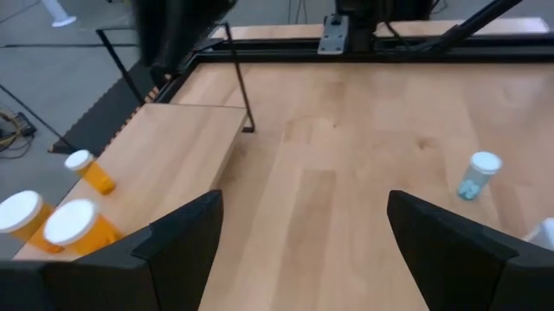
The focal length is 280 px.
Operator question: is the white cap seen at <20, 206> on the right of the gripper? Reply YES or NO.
NO
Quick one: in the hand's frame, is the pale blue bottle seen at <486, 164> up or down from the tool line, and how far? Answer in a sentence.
Move 0.051 m down.
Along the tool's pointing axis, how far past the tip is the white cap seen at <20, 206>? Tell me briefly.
0.147 m or so.
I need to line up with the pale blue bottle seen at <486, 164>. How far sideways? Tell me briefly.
Approximately 0.209 m right.
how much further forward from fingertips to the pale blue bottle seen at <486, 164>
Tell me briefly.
Roughly 0.179 m ahead of the tips.
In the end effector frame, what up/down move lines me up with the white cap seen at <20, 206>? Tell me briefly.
0.085 m down in the tool frame.
